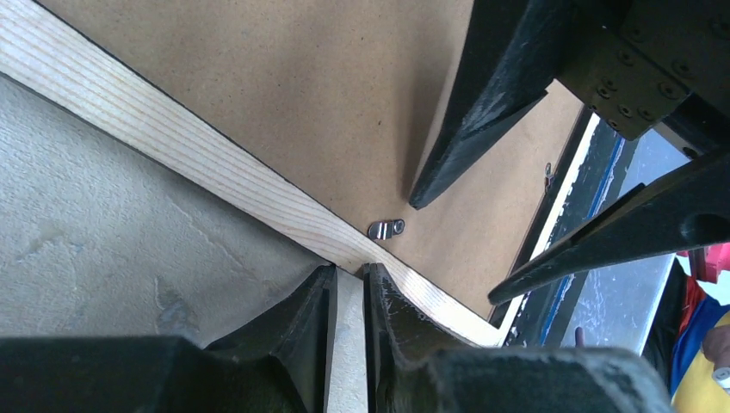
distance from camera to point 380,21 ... 14.2cm
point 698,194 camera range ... 8.0cm
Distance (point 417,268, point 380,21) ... 11.4cm
